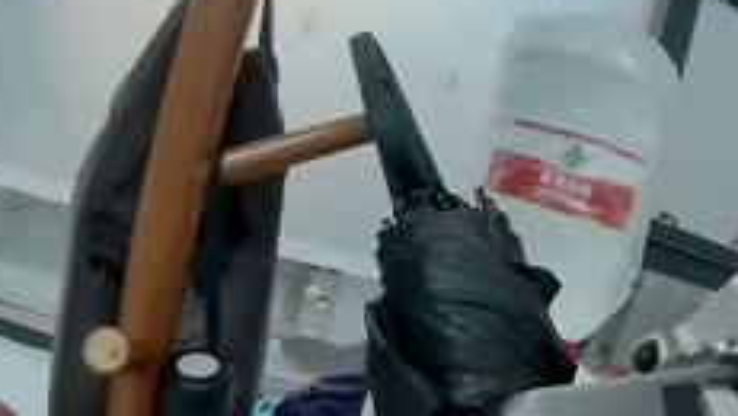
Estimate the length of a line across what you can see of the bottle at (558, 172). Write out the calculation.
True span ≈ 21.0 cm
Edge pixels: (490, 161), (648, 188)
Span in pixels = √((648 − 490)² + (188 − 161)²) = 160 px
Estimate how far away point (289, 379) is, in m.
1.29
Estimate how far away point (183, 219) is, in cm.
22.4
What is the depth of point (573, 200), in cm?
57.0
